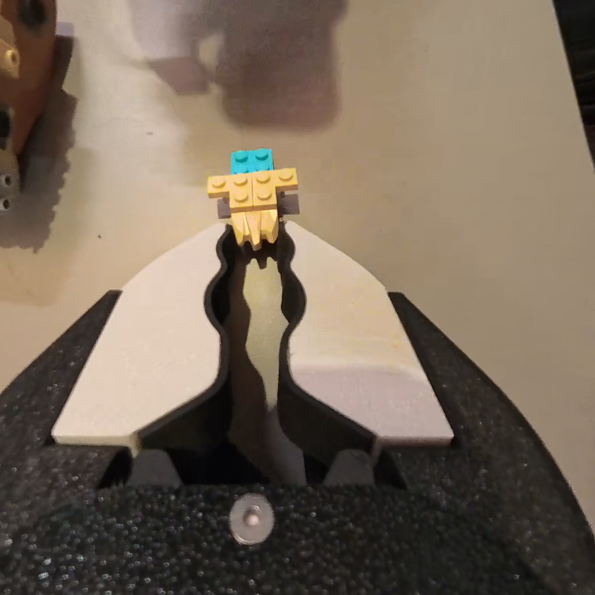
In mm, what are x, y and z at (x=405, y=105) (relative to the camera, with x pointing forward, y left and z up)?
(161, -45, 83)

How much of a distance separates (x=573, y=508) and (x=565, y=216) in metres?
0.133

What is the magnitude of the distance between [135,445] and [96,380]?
1.6 cm

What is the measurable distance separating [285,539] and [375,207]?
0.416 ft

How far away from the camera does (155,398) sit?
0.224 ft

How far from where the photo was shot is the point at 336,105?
0.519 feet

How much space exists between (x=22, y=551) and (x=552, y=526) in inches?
2.71

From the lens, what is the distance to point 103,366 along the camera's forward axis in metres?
0.072

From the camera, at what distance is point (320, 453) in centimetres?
7.6

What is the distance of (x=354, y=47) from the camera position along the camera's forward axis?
0.163 metres

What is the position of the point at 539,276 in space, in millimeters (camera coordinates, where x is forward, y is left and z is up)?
(156, -90, 9)

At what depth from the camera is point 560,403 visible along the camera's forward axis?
5.89 inches

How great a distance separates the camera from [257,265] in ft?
0.480

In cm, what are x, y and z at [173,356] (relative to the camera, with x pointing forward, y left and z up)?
(7.6, 2.5, -1.2)

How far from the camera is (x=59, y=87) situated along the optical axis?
0.148 metres

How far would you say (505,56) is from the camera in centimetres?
16.8
